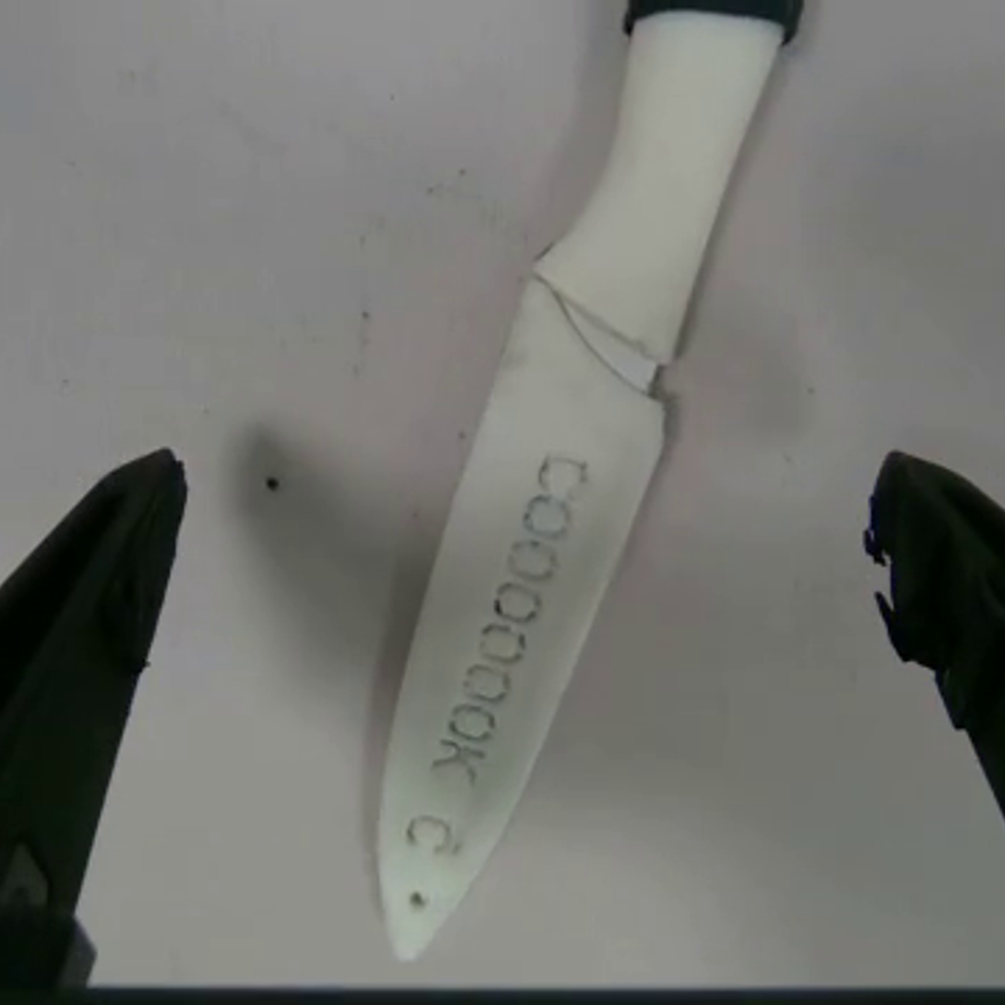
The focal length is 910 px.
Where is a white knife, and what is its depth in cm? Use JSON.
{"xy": [568, 445], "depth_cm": 13.0}
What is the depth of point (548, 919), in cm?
14.8
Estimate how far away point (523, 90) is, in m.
0.121
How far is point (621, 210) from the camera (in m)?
0.122
